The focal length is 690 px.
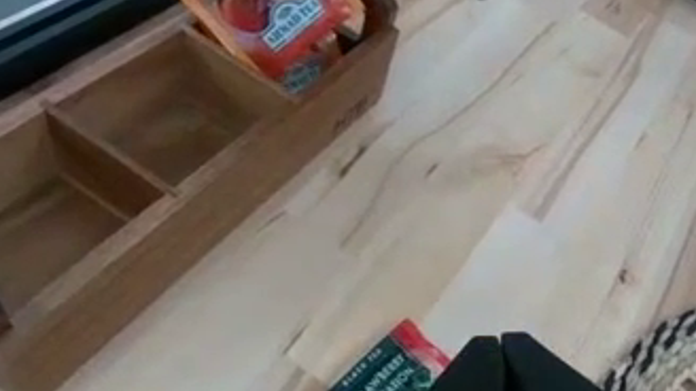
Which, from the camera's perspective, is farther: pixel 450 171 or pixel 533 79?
pixel 533 79

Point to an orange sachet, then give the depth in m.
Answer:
(270, 1), 0.341 m

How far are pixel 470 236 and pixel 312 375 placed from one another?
11.3 centimetres

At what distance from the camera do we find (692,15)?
1.777ft

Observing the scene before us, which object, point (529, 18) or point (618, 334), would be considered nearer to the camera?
point (618, 334)

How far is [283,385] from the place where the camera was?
28.5 cm

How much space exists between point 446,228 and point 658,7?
322mm

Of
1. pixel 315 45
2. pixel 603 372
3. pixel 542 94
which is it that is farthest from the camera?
pixel 542 94

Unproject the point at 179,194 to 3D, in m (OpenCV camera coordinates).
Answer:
(-0.064, 0.000, 0.279)

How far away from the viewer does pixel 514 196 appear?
0.377 metres

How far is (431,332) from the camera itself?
0.313 meters

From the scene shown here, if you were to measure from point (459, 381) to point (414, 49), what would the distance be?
1.242 feet

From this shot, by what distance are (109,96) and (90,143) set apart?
0.125 ft

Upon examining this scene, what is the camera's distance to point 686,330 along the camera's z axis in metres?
0.332

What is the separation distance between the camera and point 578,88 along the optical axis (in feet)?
1.479

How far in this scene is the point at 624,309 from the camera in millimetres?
339

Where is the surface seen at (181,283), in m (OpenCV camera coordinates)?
(-0.071, 0.039, 0.308)

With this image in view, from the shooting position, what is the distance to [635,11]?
52.8cm
